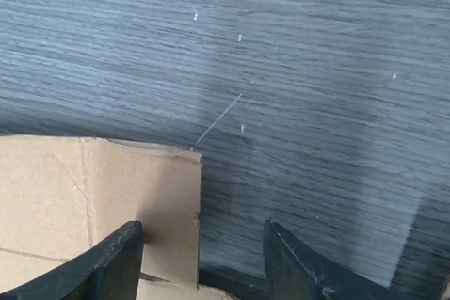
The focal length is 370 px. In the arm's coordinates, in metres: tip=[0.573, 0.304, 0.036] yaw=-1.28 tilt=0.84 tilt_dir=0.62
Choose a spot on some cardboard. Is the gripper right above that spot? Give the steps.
Cardboard: at (4, 207)
Spot straight below the gripper: (203, 225)
Gap right in the image ≈ -0.108 m
Gap up in the image ≈ 0.001 m
Image right, in the arm's axes = (cos(yaw), sin(yaw)) = (cos(-1.28), sin(-1.28)) = (0.287, -0.958)
Image up, in the arm's axes = (-sin(yaw), cos(yaw)) = (0.958, 0.287)
Move = gap right · image right + gap up · image up = -0.108 · (0.287, -0.958) + 0.001 · (0.958, 0.287) = (-0.030, 0.104) m
Goal = tip + move = (0.573, 0.304) + (-0.030, 0.104) = (0.543, 0.408) m
Length of the move = √((-0.030)² + 0.104²) = 0.108 m
Lined up (within 0.02 m)? 0.108 ≥ 0.02, so no
